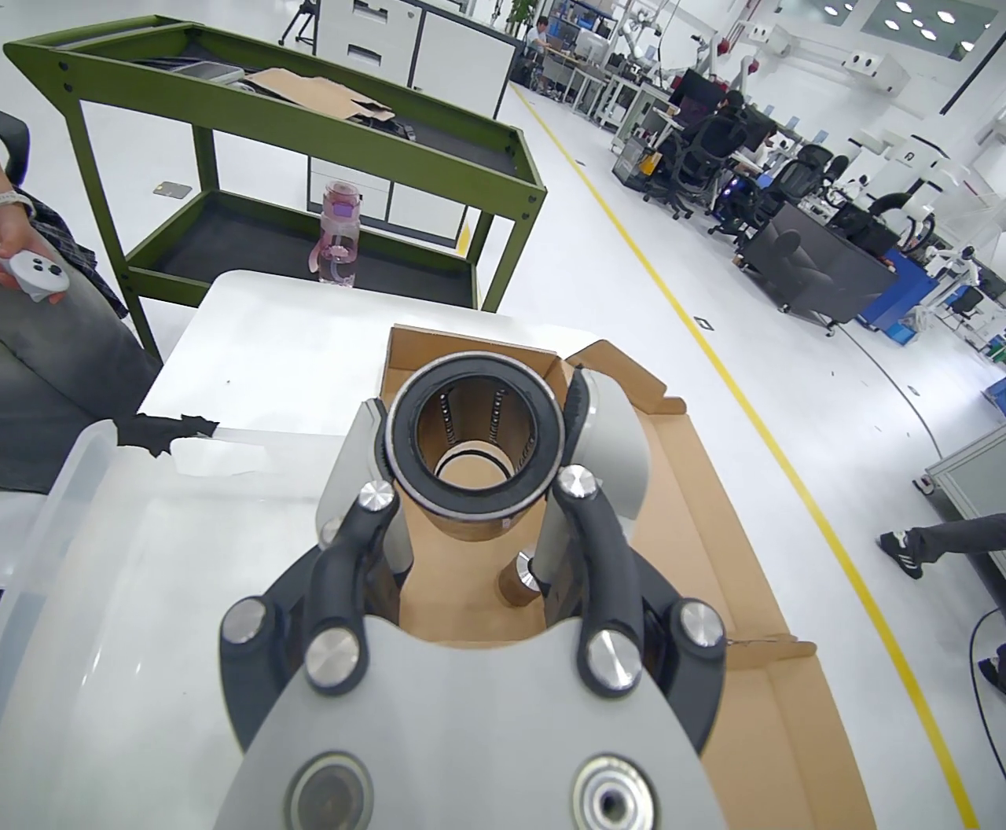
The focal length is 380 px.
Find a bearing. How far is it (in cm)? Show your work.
Position in the image: (476, 365)
Endpoints: (410, 498), (542, 378)
Apparent size = √((542 − 410)² + (498 − 378)²) = 178 px
Actual size ≈ 5.0 cm
Depth = focal length × actual size / apparent size = 380 × 5.0 / 178 = 10.7 cm
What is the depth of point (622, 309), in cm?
204.9
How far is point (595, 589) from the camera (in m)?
0.07
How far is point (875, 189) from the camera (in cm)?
269.3
